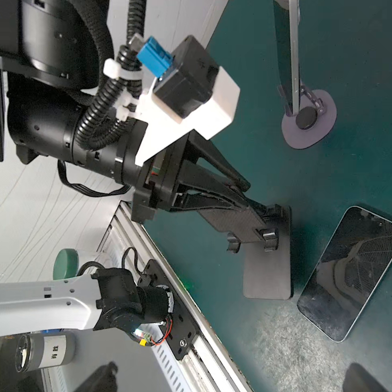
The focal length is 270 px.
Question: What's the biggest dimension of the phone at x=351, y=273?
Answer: 14.8 centimetres

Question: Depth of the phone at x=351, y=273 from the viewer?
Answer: 32.3 centimetres

